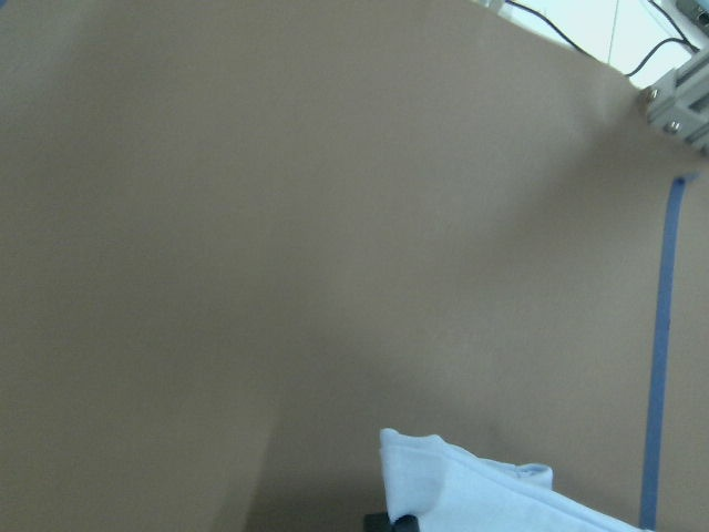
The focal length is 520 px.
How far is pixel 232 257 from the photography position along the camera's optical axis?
244 millimetres

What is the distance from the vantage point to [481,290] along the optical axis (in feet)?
0.906

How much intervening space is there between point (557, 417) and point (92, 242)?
240mm

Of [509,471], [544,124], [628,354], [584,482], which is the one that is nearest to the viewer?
[509,471]

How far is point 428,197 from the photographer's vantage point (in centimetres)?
28.6

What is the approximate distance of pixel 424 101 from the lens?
307 millimetres

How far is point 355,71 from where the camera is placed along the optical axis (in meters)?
0.300

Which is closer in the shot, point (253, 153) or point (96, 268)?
point (96, 268)

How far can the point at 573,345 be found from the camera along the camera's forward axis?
11.09 inches

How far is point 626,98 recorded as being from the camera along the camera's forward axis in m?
0.356

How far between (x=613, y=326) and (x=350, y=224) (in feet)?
0.530

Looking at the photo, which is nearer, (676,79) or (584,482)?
(584,482)

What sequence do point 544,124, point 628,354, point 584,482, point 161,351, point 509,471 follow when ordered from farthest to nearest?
point 544,124 > point 628,354 > point 584,482 > point 161,351 > point 509,471

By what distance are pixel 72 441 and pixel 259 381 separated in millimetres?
76

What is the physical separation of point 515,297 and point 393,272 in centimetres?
7.1

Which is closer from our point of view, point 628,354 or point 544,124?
point 628,354

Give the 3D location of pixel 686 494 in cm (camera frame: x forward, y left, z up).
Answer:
(27.1, -17.5, -12.0)

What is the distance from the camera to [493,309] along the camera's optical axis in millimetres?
274

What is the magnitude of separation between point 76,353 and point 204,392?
54 millimetres

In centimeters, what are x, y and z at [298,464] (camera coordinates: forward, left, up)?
(22.2, 2.4, -8.4)

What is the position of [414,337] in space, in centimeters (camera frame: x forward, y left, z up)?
(25.7, -3.0, -3.4)

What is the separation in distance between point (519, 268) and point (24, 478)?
0.817 ft

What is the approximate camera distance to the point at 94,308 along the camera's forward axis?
220 mm
